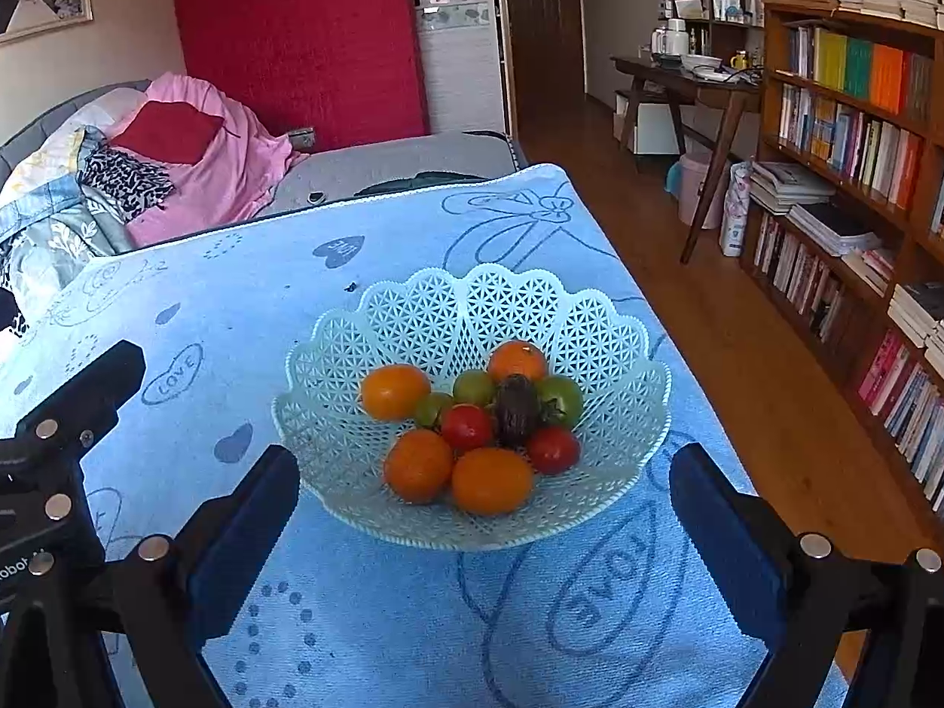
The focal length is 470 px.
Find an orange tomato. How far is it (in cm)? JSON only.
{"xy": [491, 480], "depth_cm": 21.6}
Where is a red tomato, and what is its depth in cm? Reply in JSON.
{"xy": [554, 447], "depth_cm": 24.0}
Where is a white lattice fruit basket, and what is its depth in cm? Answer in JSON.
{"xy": [437, 321], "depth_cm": 33.4}
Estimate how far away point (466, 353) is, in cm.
33.1
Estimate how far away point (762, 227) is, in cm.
157.9
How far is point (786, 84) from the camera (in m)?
1.248
